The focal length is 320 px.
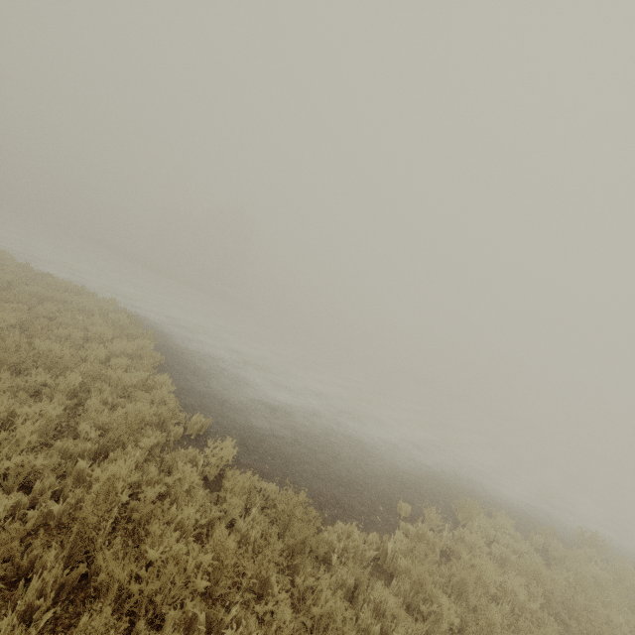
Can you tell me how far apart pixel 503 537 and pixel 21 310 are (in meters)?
13.6

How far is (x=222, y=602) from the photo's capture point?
3635 millimetres

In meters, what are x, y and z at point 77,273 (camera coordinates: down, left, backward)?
(-2.87, 15.59, -20.66)

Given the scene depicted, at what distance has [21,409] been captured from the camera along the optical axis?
4.56 metres

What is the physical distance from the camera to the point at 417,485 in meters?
9.52

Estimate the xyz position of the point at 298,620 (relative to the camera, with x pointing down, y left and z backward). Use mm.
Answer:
(3381, 216, -3541)

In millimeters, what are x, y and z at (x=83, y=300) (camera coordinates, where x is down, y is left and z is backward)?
(-661, 8900, -12094)

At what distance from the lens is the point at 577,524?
41.9 feet

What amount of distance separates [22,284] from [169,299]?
53.9ft

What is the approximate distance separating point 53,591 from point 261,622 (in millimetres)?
2147

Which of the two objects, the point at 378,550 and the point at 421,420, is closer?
the point at 378,550

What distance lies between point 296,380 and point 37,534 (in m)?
13.7

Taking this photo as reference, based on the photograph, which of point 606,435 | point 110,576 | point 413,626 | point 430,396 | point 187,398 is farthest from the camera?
point 606,435

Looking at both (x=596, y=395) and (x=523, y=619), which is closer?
(x=523, y=619)

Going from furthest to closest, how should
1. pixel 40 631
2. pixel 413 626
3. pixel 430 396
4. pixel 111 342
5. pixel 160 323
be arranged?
pixel 430 396 > pixel 160 323 > pixel 111 342 > pixel 413 626 > pixel 40 631

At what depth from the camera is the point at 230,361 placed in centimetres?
1477

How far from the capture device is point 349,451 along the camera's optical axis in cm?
992

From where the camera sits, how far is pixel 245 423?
28.7 feet

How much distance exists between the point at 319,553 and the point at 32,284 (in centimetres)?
1382

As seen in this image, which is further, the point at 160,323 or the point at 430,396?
the point at 430,396

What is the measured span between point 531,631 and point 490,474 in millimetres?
11284
